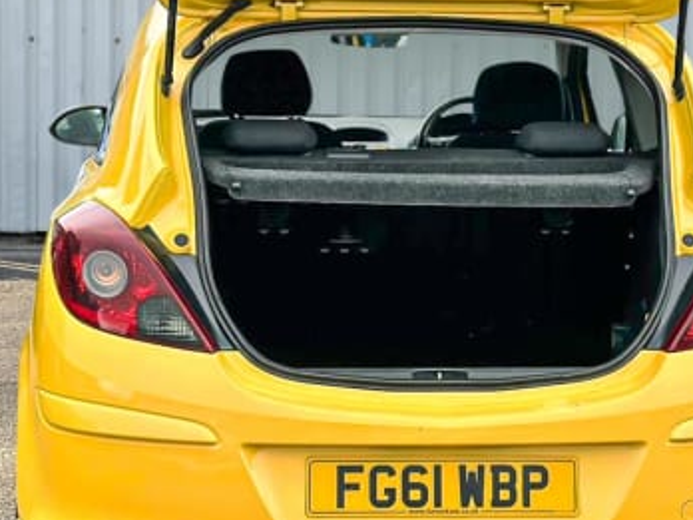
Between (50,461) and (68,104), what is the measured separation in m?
7.67

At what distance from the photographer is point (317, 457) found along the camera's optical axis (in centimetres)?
376

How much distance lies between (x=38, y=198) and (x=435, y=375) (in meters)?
7.66

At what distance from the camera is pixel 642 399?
3.79 meters

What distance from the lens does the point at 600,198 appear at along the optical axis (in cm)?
426

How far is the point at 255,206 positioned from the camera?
4.96m

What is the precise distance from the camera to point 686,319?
3.92m

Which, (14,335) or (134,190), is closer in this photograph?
(134,190)

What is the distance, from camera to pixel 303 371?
3.89 meters

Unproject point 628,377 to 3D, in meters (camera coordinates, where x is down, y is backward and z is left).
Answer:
(0.25, -3.86, -0.59)

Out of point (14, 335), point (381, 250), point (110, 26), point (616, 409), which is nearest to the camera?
point (616, 409)

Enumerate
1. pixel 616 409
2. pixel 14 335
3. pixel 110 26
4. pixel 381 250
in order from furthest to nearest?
1. pixel 110 26
2. pixel 14 335
3. pixel 381 250
4. pixel 616 409

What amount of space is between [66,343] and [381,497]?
0.73m

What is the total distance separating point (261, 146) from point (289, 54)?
0.61 meters

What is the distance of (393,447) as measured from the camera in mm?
3768

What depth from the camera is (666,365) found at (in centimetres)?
385

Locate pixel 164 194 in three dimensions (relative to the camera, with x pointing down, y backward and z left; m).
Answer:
(-0.15, -4.05, 0.40)

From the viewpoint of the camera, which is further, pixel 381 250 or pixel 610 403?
pixel 381 250

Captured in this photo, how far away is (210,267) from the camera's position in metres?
3.98

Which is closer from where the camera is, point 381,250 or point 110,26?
point 381,250

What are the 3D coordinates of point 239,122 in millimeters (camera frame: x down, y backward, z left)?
(-349, -4652, 271)

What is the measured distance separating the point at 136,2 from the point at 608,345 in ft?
22.2

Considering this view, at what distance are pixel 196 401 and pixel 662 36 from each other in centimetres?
157
